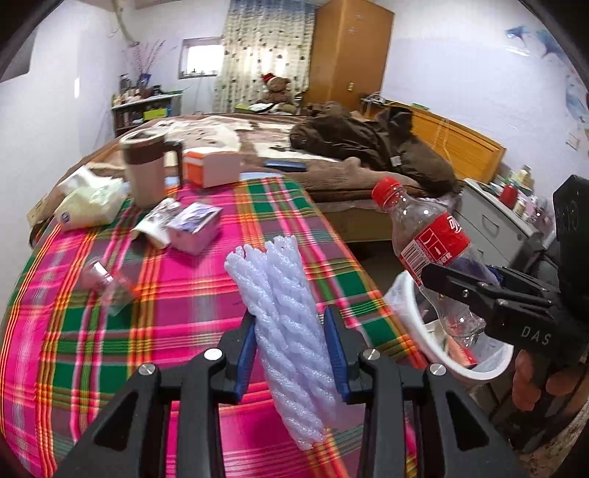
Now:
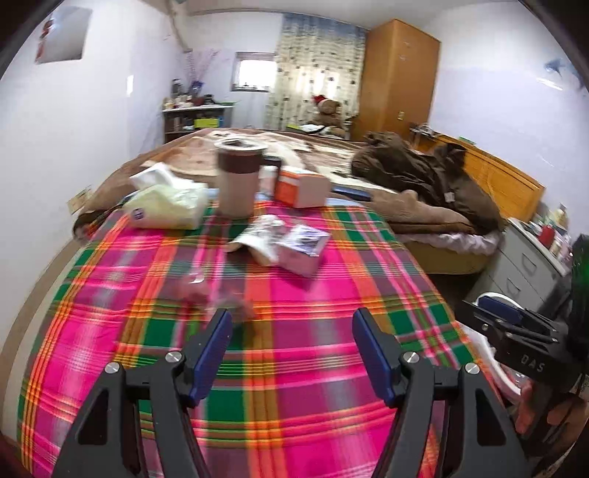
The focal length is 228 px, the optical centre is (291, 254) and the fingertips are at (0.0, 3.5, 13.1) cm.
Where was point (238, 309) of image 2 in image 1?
[126, 292]
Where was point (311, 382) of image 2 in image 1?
[184, 359]
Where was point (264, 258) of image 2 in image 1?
[157, 241]
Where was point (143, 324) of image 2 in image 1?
[63, 314]
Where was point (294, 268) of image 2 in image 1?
[182, 247]
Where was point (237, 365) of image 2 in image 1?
[124, 342]
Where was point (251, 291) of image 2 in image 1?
[145, 274]
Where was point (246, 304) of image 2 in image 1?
[134, 287]
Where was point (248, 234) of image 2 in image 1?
[145, 220]
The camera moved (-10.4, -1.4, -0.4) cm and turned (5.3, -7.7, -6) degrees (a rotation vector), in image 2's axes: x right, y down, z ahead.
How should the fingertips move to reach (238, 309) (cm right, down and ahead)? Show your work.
Match in image 1: (126, 292)
Lens distortion: too large to triangulate
Depth ≈ 20.7 cm
Right of the camera ≈ -5.0 cm
Down from the camera ≈ 5.2 cm
From the fingertips = (right, down, depth) − fingertips = (-5.0, 5.2, 20.7) − (0.0, 3.5, 13.1) = (-5.0, 1.7, 7.6) cm
Would the fingertips close on that exact spot? no
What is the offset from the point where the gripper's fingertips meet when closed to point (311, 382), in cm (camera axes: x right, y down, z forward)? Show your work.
Match in image 1: (184, 359)
Lens distortion: too large to triangulate
Depth ≈ 18.2 cm
Right of the camera ≈ 1.9 cm
Down from the camera ≈ 11.6 cm
From the fingertips = (right, down, depth) − fingertips = (1.9, 11.6, 18.2) − (0.0, 3.5, 13.1) = (1.9, 8.1, 5.1) cm
Would the fingertips close on that exact spot? no
